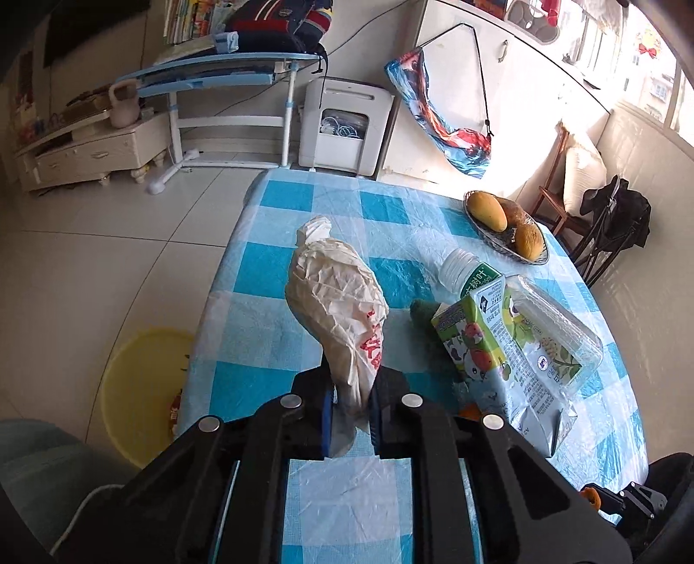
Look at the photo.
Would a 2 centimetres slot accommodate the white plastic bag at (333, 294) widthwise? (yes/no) no
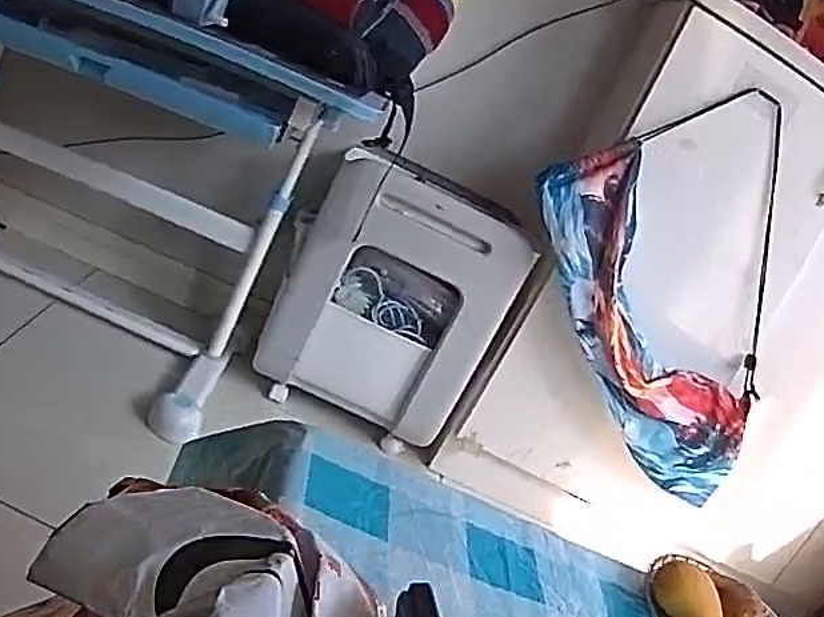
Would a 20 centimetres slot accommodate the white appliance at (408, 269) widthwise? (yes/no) no
